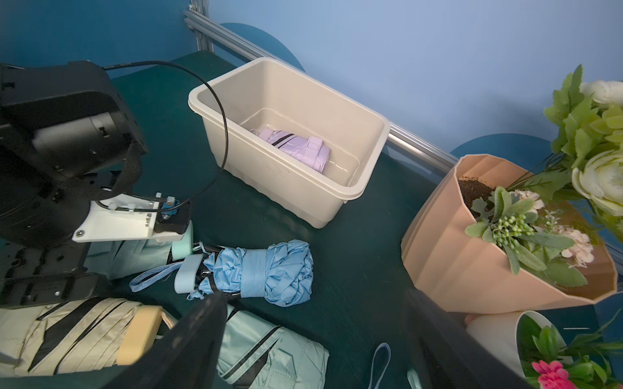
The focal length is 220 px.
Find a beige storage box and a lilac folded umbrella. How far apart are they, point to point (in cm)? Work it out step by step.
Beige storage box: pixel (286, 188), depth ≈ 35.6 cm
Lilac folded umbrella: pixel (296, 145), depth ≈ 46.4 cm
Difference across the image ≈ 8.4 cm
Depth difference = 46.4 − 35.6 = 10.8 cm
Total distance = √(difference across the image² + depth difference²) = √(8.4² + 10.8²) = 13.7 cm
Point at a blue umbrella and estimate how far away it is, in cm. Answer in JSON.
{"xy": [267, 273], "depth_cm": 29.3}
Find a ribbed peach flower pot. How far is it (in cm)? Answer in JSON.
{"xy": [472, 256], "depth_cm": 26.6}
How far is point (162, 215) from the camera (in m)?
0.230
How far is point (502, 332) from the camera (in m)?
0.295
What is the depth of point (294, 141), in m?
0.474
